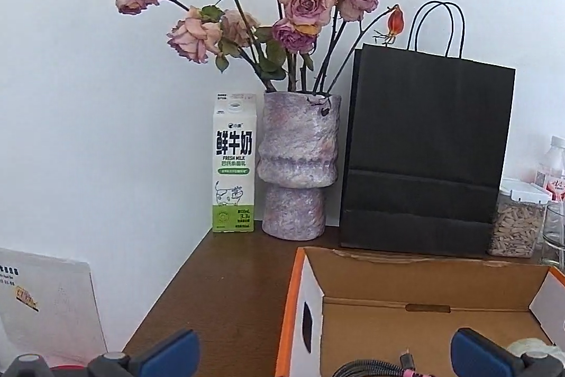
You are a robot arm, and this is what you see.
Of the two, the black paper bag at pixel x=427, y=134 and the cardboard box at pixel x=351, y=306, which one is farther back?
That's the black paper bag.
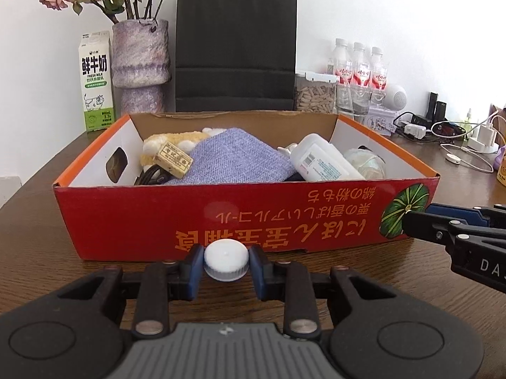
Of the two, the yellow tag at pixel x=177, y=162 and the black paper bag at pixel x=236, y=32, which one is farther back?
That's the black paper bag.
